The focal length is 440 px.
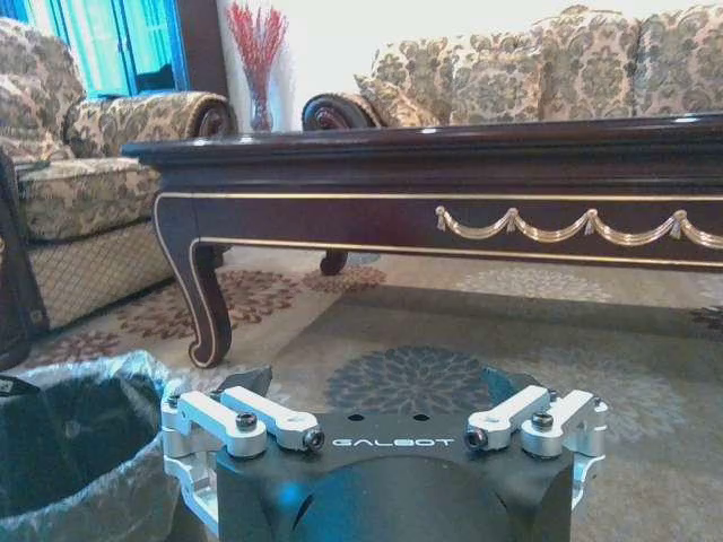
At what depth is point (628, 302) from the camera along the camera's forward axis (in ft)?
4.154

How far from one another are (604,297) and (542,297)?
17.5 cm

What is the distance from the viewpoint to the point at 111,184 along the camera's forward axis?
123.5 centimetres

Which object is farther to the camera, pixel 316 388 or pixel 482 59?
pixel 482 59

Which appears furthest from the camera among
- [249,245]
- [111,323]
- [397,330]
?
[111,323]

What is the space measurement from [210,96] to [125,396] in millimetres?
1405

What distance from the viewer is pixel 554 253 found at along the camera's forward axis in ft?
2.227

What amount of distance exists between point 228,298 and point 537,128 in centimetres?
112.0

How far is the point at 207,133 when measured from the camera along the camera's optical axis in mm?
1628

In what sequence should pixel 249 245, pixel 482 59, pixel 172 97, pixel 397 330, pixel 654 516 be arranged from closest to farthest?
1. pixel 654 516
2. pixel 249 245
3. pixel 397 330
4. pixel 172 97
5. pixel 482 59

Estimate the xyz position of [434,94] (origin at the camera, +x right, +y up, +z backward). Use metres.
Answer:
(0.408, 0.933, -2.285)

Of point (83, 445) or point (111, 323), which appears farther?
point (111, 323)

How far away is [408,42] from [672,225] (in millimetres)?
2085

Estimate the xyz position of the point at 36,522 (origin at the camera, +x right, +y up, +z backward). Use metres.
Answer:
(-0.240, -0.188, -0.332)

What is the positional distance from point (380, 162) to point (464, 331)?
593 millimetres

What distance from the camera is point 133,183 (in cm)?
129.9

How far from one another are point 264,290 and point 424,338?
631 millimetres

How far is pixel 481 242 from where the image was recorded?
0.712 meters

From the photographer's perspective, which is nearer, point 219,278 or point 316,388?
point 316,388

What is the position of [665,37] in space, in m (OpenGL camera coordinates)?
(1.357, 1.034, -1.918)

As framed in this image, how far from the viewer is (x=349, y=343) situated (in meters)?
1.117

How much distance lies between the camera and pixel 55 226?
1121 mm

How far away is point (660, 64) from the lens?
6.349 ft
